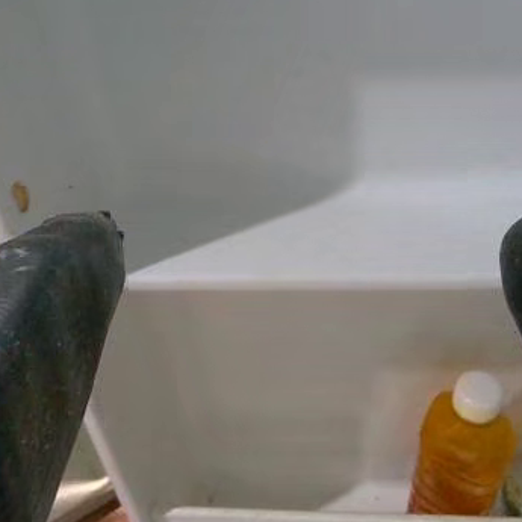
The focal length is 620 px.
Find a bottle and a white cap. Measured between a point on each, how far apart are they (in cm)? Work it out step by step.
Bottle: pixel (466, 441), depth ~ 40.2 cm
White cap: pixel (477, 392), depth ~ 39.1 cm
Offset across the image ~ 3.5 cm
Depth offset = 40.2 - 39.1 = 1.1 cm
Distance = sqrt(offset across the image**2 + depth offset**2) = sqrt(3.5**2 + 1.1**2) = 3.7 cm
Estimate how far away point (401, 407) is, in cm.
44.4
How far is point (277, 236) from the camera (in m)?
0.31
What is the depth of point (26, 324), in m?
0.07
